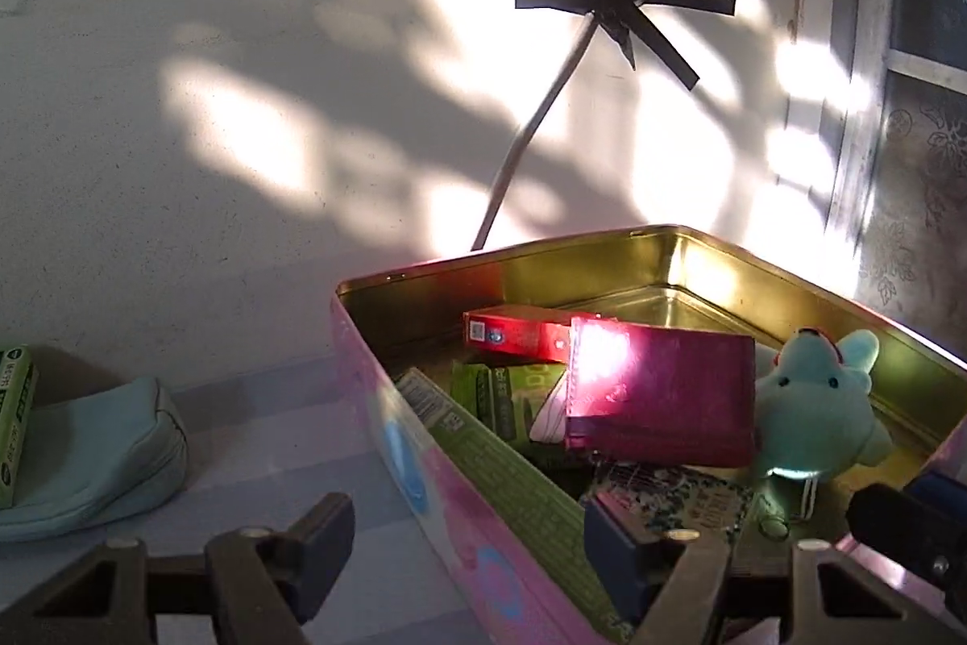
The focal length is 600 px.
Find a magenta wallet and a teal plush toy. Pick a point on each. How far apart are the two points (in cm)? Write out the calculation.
Magenta wallet: at (667, 397), depth ≈ 28.6 cm
Teal plush toy: at (820, 405), depth ≈ 27.4 cm
Offset across the image ≈ 8.5 cm
Depth offset = 28.6 - 27.4 = 1.2 cm
Distance = √(offset across the image² + depth offset²) = √(8.5² + 1.2²) = 8.6 cm
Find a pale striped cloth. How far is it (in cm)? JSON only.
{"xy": [288, 469], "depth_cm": 32.2}
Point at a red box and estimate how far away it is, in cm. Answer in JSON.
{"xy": [514, 336], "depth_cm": 38.4}
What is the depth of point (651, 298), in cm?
50.0
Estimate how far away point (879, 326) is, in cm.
32.7
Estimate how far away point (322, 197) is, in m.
0.387
